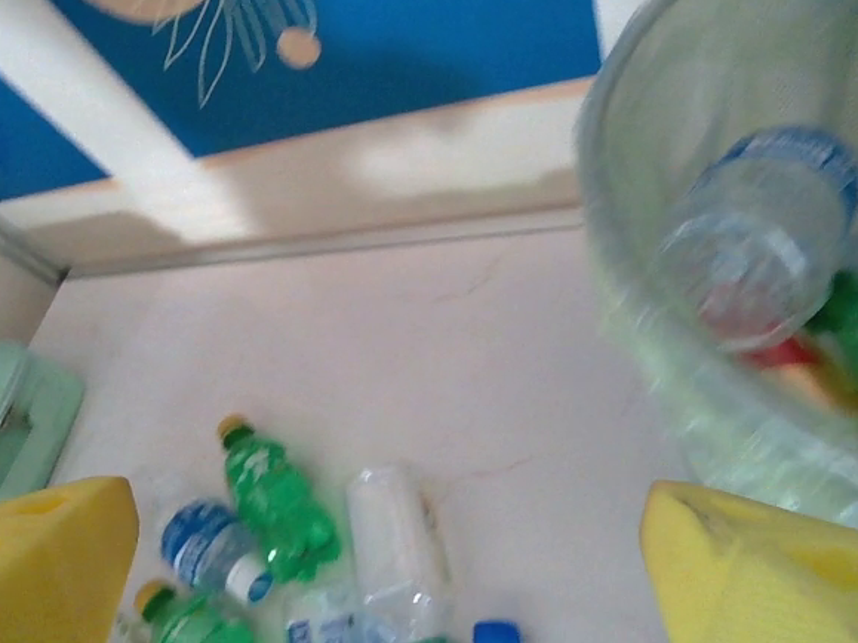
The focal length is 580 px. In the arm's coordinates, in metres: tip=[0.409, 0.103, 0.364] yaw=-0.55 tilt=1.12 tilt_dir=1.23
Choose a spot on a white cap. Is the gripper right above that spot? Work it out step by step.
White cap: at (251, 580)
Going straight down, the gripper lands: below the image
Gap right in the image ≈ -0.240 m
Gap up in the image ≈ 0.051 m
Image right, in the arm's axes = (cos(yaw), sin(yaw)) = (cos(-0.55), sin(-0.55)) = (0.853, -0.523)
Image up, in the arm's axes = (-sin(yaw), cos(yaw)) = (0.523, 0.853)
Move = gap right × image right + gap up × image up = -0.240 × (0.853, -0.523) + 0.051 × (0.523, 0.853) = (-0.178, 0.169) m
Goal = tip + move = (0.409, 0.103) + (-0.178, 0.169) = (0.231, 0.272) m
Length of the move = √((-0.178)² + 0.169²) = 0.245 m
Lined up (within 0.02 m)? 0.245 ≥ 0.02, so no
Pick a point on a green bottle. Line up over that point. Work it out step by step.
Green bottle: at (297, 532)
Going straight down, the gripper lands: below the image
Gap right in the image ≈ -0.196 m
Gap up in the image ≈ 0.079 m
Image right, in the arm's axes = (cos(yaw), sin(yaw)) = (cos(-0.55), sin(-0.55)) = (0.853, -0.523)
Image up, in the arm's axes = (-sin(yaw), cos(yaw)) = (0.523, 0.853)
Move = gap right × image right + gap up × image up = -0.196 × (0.853, -0.523) + 0.079 × (0.523, 0.853) = (-0.126, 0.170) m
Goal = tip + move = (0.409, 0.103) + (-0.126, 0.170) = (0.283, 0.273) m
Length of the move = √((-0.126)² + 0.170²) = 0.212 m
Lined up already (within 0.02 m)? 0.212 ≥ 0.02, so no
